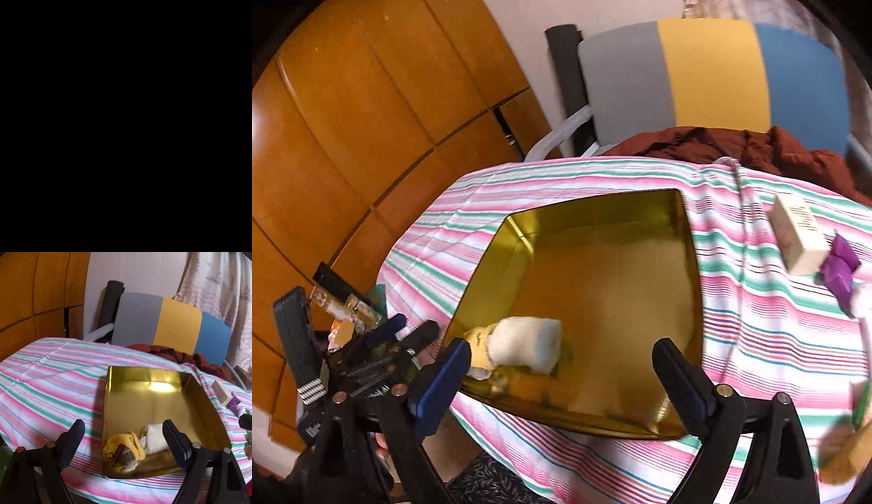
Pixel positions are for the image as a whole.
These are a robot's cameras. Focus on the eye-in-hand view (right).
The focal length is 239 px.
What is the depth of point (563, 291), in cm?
30.5
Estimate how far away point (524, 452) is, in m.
0.192
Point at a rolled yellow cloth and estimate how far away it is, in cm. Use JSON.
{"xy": [477, 341], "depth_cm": 24.9}
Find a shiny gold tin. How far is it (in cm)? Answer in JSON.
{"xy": [601, 217], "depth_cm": 34.1}
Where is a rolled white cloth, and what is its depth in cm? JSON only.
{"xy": [528, 345], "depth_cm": 21.8}
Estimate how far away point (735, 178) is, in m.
0.302
